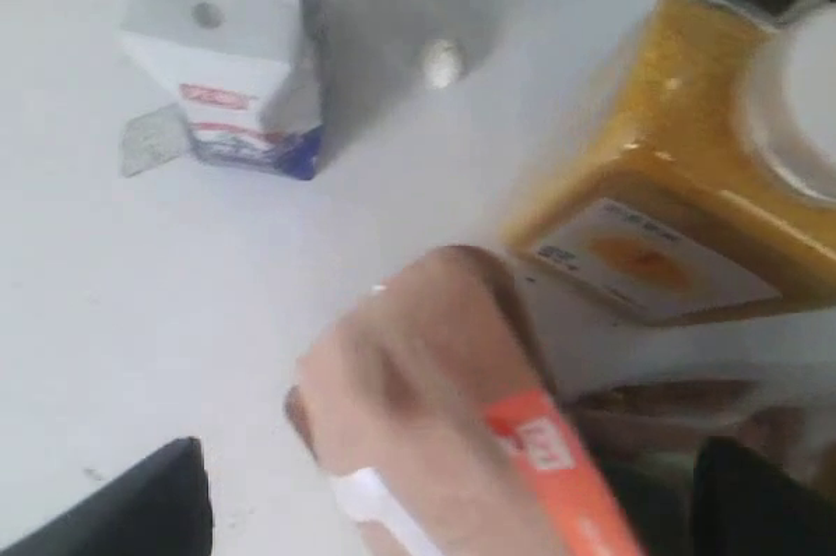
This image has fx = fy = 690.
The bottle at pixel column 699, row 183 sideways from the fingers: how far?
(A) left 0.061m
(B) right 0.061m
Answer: B
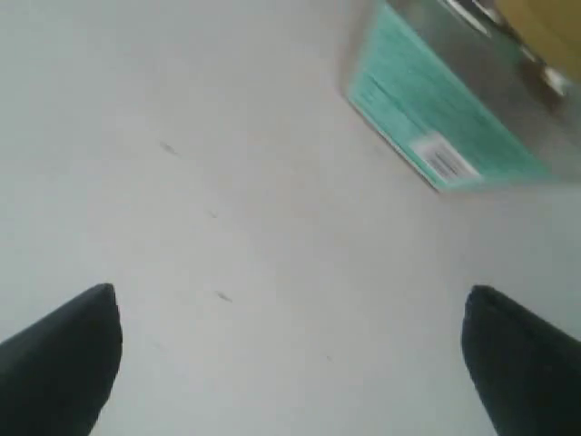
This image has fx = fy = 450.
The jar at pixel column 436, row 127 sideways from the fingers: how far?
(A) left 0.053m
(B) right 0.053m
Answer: B
